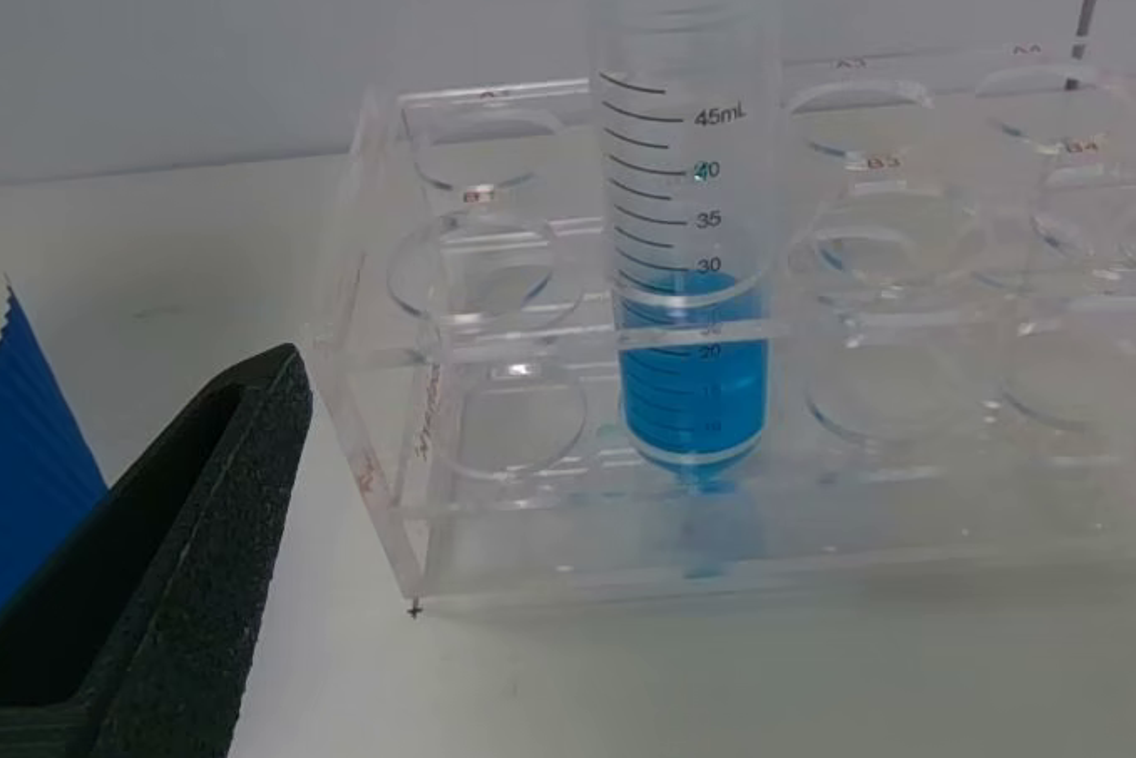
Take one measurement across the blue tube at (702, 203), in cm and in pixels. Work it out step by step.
Physical span ~ 2.7 cm
Opposite edges: (606, 212), (778, 197)
Apparent span = sqrt((778 - 606)**2 + (212 - 197)**2) = 173 px
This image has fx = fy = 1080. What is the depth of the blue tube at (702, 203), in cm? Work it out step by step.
Distance from the camera = focal length * physical span / apparent span = 1080 * 2.7 / 173 = 16.9 cm
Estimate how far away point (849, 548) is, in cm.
24.8
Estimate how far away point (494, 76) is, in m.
0.355
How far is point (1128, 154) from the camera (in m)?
0.280
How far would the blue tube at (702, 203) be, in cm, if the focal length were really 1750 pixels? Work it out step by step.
Distance from the camera = focal length * physical span / apparent span = 1750 * 2.7 / 173 = 27.3 cm
